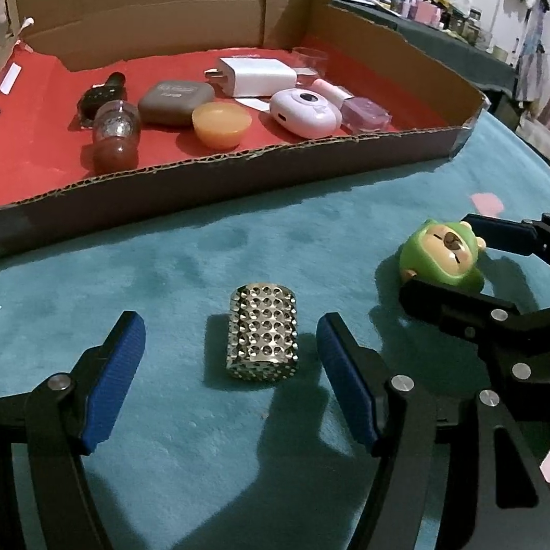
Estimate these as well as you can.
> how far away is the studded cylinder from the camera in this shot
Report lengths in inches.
4.1
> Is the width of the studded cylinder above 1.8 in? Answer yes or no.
no
